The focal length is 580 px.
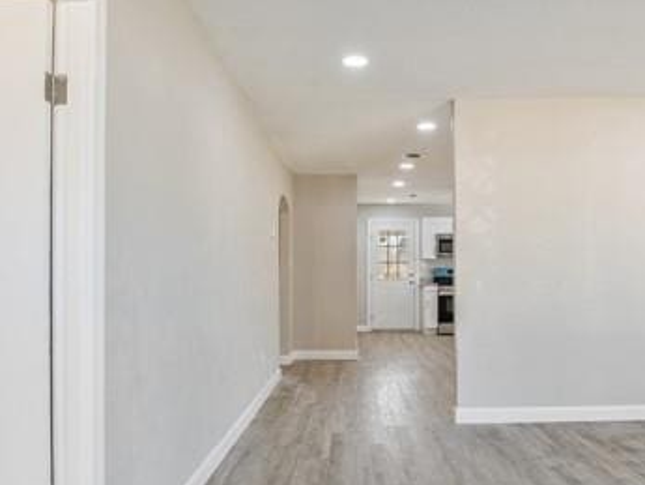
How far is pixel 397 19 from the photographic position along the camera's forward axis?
3.19 m

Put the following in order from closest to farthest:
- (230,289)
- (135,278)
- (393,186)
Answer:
1. (135,278)
2. (230,289)
3. (393,186)

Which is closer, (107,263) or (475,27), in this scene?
(107,263)

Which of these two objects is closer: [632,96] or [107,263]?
[107,263]

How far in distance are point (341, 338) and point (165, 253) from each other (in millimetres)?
5454

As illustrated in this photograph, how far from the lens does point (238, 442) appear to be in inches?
157

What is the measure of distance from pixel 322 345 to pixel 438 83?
452 centimetres

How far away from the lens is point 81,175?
6.23 feet

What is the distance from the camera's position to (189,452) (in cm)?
294

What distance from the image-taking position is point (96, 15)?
1.95 metres

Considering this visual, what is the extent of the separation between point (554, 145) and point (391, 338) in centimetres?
590

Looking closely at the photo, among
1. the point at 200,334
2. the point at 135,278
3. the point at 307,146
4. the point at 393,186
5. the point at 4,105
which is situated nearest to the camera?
the point at 4,105

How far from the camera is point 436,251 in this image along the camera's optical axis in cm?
1102

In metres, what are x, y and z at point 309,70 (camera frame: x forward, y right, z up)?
(3.96, -0.08, 1.14)

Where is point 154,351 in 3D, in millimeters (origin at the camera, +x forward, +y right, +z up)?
(2454, -707, -461)

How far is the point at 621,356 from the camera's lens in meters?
4.46

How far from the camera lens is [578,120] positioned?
458 centimetres

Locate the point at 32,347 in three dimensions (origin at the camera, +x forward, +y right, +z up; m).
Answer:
(1.84, -0.90, -0.33)

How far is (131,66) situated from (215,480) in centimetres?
225

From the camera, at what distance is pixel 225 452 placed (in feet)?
12.1

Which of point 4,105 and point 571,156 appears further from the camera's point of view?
point 571,156

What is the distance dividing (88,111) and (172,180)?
0.85 meters

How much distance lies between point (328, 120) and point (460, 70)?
1542mm
